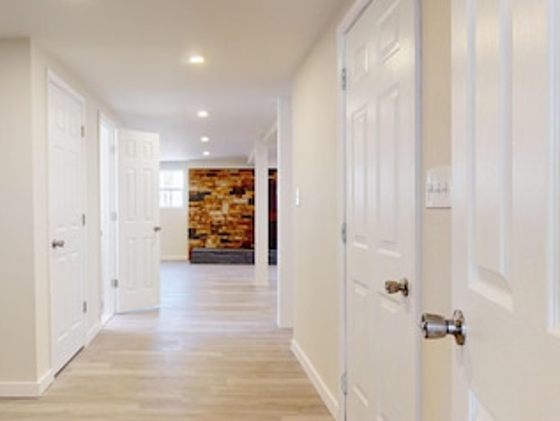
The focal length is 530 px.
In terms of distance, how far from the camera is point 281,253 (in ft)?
16.2

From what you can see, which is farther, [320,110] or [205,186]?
[205,186]

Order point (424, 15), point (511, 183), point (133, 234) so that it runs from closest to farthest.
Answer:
point (511, 183) < point (424, 15) < point (133, 234)

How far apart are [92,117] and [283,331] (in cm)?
256

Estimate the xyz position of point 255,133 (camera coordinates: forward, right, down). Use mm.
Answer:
(7012, -362, -1014)

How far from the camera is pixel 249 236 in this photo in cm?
1141

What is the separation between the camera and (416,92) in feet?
6.02

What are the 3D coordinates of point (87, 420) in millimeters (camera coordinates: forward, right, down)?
(2627, -1016, 1107)

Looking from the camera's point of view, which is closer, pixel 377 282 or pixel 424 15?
pixel 424 15

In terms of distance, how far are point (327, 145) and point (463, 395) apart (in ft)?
7.36

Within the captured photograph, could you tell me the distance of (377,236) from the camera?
7.30 ft

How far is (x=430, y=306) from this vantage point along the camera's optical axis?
1.77m

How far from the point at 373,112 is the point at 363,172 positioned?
28 centimetres

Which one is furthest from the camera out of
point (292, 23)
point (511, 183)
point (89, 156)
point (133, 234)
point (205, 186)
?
point (205, 186)

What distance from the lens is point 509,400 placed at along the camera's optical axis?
727 mm

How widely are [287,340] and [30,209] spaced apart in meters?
2.42

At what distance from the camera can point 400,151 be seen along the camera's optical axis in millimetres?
1971

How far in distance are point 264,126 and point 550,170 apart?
5964mm

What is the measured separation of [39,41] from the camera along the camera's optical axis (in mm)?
2989

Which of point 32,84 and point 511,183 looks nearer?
point 511,183

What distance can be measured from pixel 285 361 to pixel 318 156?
153cm

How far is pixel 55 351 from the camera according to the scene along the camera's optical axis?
328cm

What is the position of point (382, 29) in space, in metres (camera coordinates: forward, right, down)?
(2.16, 0.38, -0.70)
